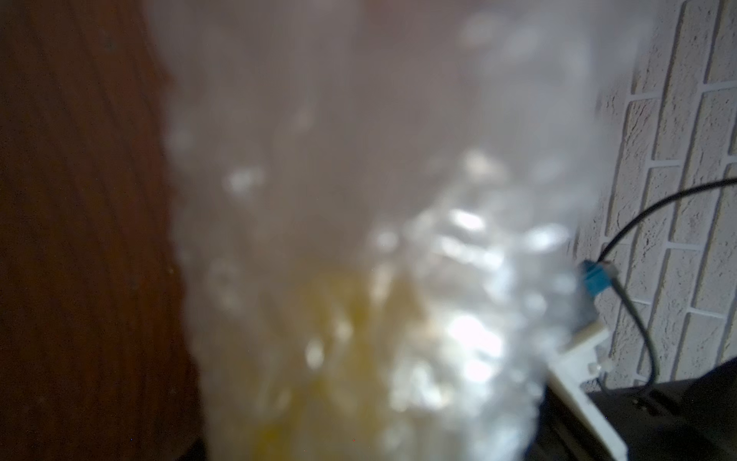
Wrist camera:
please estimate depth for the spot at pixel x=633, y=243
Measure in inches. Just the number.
19.8
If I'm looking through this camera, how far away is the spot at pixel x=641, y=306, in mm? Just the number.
509
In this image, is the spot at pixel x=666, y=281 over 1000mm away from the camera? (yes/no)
no
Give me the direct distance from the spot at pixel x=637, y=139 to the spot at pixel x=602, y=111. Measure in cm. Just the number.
7.9
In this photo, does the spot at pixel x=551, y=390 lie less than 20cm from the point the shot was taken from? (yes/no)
yes
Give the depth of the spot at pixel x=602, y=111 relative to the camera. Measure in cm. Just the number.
48.8
